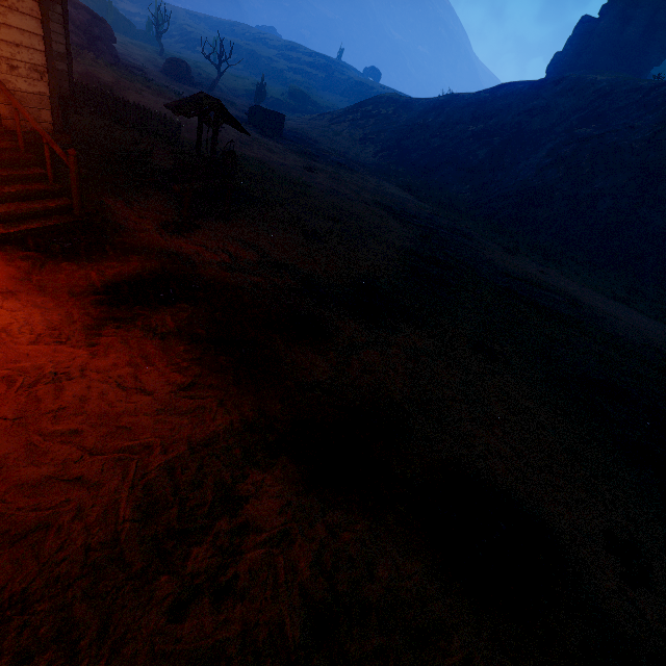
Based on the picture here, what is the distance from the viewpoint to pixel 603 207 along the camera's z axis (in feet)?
66.7

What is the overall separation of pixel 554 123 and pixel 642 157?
40.6ft

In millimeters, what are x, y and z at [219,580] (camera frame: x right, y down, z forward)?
(-737, 1597, 2152)

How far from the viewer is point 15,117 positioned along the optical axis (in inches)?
202

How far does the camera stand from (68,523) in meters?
2.24

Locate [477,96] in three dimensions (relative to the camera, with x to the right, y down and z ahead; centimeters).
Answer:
(1710, -2808, 3950)

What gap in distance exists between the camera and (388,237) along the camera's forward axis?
460 inches

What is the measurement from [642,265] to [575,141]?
44.3 ft

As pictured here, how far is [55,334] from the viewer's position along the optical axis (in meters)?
3.56

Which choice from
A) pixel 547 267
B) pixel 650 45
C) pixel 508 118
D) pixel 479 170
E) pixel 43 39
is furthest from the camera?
pixel 650 45

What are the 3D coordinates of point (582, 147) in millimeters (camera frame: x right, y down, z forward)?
(18325, -13658, 24484)

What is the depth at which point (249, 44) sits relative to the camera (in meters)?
72.2

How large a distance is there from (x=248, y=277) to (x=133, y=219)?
2.78 meters

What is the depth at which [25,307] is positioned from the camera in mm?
3766

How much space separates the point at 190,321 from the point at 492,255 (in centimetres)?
1385

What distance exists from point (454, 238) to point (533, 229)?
33.4 ft

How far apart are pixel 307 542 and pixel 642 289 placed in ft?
69.0

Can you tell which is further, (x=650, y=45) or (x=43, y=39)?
(x=650, y=45)

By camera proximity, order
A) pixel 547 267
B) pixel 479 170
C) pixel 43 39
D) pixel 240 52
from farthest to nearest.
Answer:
1. pixel 240 52
2. pixel 479 170
3. pixel 547 267
4. pixel 43 39

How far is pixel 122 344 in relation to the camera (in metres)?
3.74

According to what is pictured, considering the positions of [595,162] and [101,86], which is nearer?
[101,86]

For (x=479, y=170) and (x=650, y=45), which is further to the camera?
(x=650, y=45)

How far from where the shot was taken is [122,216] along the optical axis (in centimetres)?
652
